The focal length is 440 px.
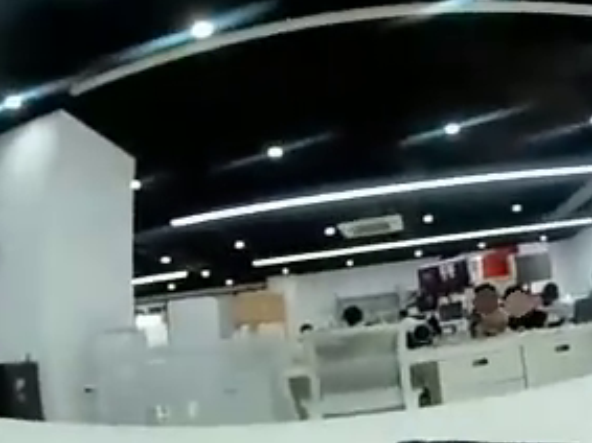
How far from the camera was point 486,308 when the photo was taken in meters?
3.843

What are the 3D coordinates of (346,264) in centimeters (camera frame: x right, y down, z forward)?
(61.5, 52.9, 541.4)

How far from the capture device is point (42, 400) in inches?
87.78

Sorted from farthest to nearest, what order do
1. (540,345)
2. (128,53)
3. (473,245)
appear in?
(473,245) → (128,53) → (540,345)

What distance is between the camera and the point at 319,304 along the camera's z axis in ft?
17.486

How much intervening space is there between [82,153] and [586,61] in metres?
4.093

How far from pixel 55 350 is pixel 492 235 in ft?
15.605

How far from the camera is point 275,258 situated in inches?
205.38

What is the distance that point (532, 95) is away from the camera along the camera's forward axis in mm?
3600

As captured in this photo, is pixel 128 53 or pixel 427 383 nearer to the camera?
pixel 427 383

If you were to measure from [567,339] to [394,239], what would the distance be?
3.290 m

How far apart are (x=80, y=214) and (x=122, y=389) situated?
7.647 ft

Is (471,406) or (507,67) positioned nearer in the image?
(471,406)

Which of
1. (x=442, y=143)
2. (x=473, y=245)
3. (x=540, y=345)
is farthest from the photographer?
(x=473, y=245)

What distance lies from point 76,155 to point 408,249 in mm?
3866

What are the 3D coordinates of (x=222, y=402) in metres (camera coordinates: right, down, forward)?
(-0.175, 0.391, 0.916)

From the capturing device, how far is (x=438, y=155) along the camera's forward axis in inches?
186.98

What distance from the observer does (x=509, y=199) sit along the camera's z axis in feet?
15.914

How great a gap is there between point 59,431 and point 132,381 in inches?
8.24

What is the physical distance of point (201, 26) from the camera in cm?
231.5

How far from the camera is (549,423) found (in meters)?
0.411

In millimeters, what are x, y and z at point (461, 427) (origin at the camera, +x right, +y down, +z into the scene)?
(203, 265, 493)

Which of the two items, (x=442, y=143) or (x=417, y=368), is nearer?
(x=417, y=368)
